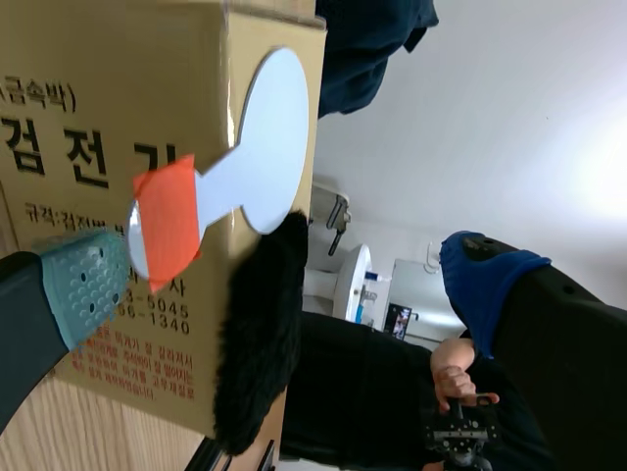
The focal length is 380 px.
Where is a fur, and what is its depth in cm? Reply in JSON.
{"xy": [260, 335], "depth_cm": 15.1}
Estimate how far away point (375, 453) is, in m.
0.853
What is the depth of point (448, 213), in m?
2.266
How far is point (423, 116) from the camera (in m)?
1.559
